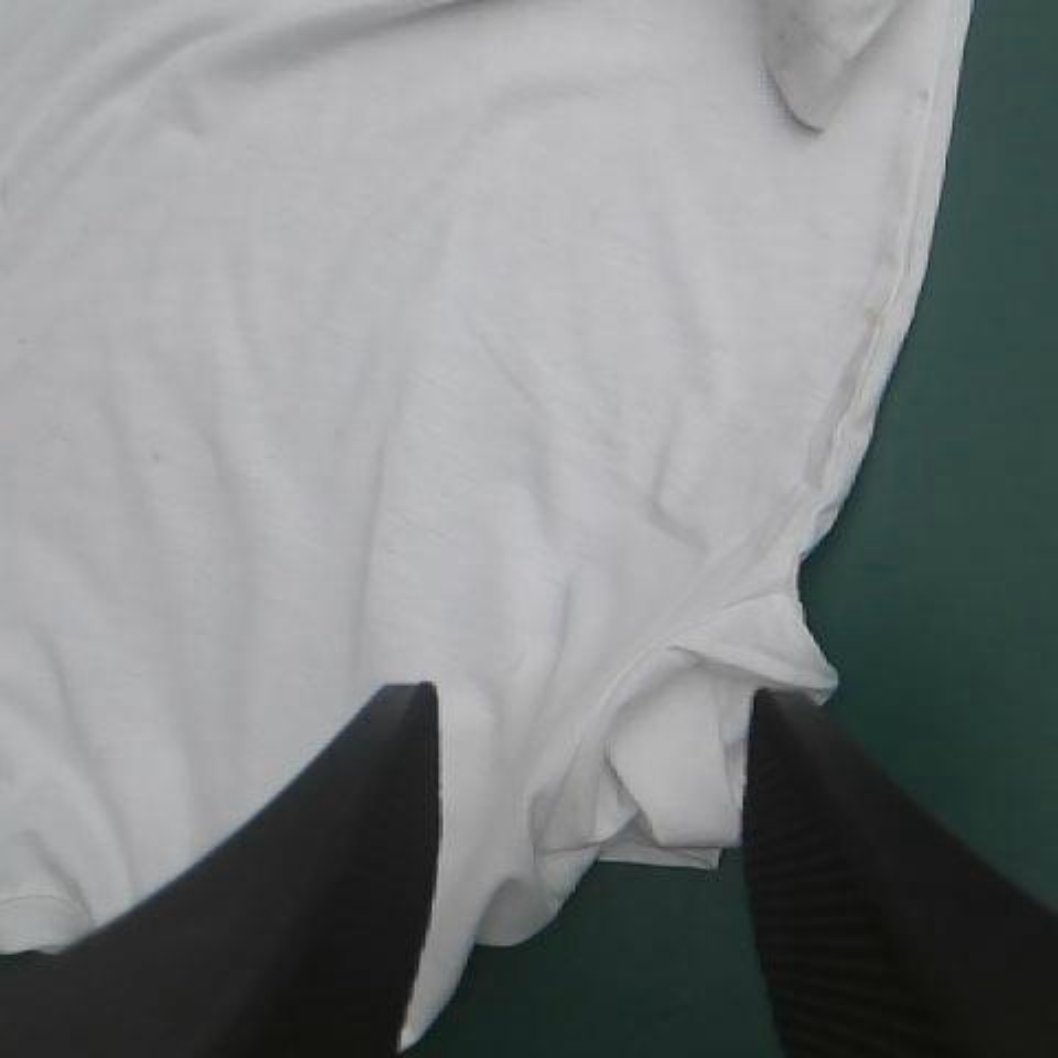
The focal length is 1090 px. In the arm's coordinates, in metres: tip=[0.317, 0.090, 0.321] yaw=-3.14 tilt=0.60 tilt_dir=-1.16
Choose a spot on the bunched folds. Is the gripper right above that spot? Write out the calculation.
Bunched folds: pixel (704, 761)
Spot straight below the gripper: (776, 715)
Gap right in the image ≈ -0.022 m
Gap up in the image ≈ -0.014 m
Image right, in the arm's axes = (cos(yaw), sin(yaw)) = (cos(-3.14), sin(-3.14)) = (-1.000, -0.002)
Image up, in the arm's axes = (-sin(yaw), cos(yaw)) = (0.002, -1.000)
Move = gap right × image right + gap up × image up = -0.022 × (-1.000, -0.002) + (-0.014) × (0.002, -1.000) = (0.022, 0.014) m
New position = tip + move = (0.317, 0.090) + (0.022, 0.014) = (0.339, 0.104) m
Length of the move = √(0.022² + 0.014²) = 0.026 m
Lined up (within 0.02 m)? 0.026 ≥ 0.02, so no
